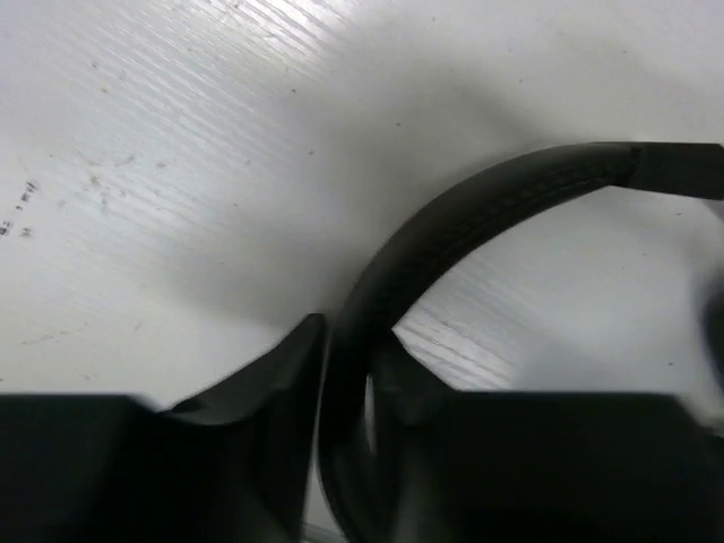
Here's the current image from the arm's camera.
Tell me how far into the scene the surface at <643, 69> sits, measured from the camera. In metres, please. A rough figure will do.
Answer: 0.12
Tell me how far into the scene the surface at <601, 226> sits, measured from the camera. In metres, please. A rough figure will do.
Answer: 0.14
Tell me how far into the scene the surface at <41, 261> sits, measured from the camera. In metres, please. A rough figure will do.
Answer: 0.14
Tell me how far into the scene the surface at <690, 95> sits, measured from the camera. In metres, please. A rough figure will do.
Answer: 0.13
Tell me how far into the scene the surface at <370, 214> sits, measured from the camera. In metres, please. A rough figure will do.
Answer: 0.13
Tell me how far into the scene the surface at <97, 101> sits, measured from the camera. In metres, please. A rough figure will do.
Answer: 0.12
